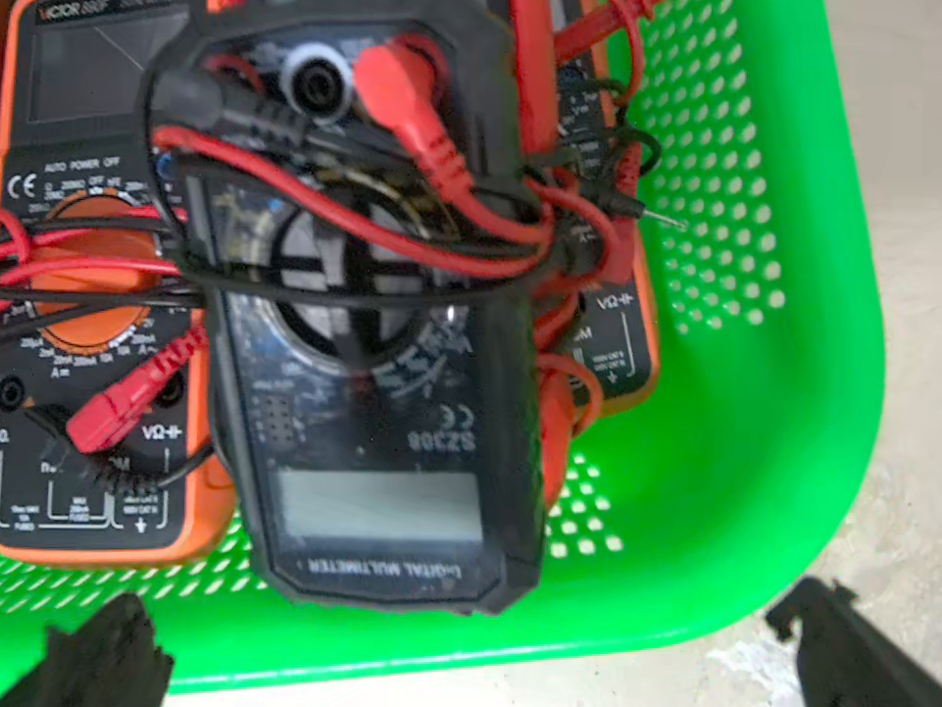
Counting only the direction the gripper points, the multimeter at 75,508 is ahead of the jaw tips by 76mm.
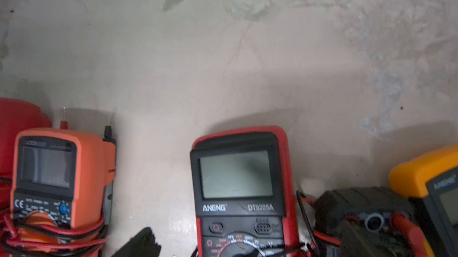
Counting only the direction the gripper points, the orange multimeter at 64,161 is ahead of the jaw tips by 85mm.
